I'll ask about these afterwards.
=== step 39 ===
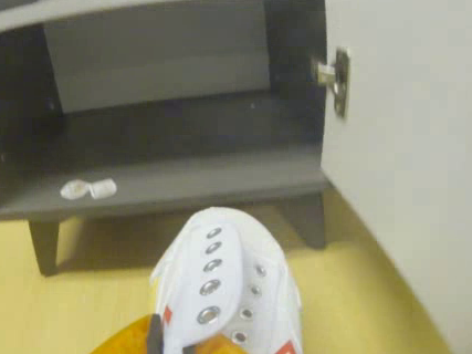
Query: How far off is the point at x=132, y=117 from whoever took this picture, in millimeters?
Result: 491
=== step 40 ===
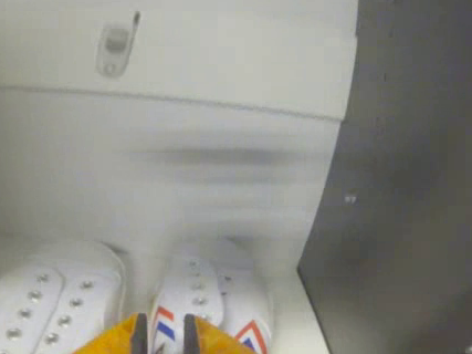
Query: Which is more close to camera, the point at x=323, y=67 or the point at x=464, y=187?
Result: point at x=464, y=187
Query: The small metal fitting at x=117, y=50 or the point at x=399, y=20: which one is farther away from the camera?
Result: small metal fitting at x=117, y=50
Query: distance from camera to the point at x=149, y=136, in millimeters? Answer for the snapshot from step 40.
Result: 264
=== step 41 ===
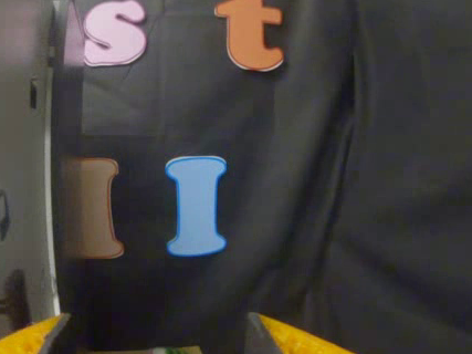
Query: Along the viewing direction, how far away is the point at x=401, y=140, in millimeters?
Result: 817
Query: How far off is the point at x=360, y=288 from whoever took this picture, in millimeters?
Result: 889
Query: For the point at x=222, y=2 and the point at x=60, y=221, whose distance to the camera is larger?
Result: point at x=222, y=2
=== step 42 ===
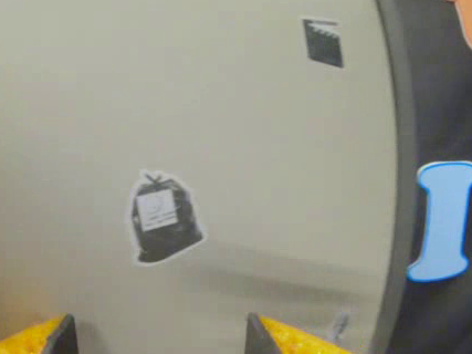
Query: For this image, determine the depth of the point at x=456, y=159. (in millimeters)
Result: 686
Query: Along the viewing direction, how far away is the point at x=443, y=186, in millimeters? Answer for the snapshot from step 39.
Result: 197
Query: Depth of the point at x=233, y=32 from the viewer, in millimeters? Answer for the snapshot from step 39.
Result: 523
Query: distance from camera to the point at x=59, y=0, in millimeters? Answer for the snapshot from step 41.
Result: 414
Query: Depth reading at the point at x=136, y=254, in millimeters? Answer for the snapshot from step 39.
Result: 431
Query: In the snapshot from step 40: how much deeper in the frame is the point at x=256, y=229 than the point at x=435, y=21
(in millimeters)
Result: 156
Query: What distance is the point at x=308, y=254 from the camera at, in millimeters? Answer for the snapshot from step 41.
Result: 1013
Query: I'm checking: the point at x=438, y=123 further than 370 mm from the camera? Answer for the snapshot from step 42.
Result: yes
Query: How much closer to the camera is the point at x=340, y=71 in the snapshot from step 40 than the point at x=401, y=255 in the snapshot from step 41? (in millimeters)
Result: 523
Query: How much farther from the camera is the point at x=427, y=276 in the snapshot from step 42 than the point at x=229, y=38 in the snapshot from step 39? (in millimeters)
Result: 203
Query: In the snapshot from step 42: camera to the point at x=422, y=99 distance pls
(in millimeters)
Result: 687
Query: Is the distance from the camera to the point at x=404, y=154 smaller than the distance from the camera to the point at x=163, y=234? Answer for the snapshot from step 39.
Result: yes
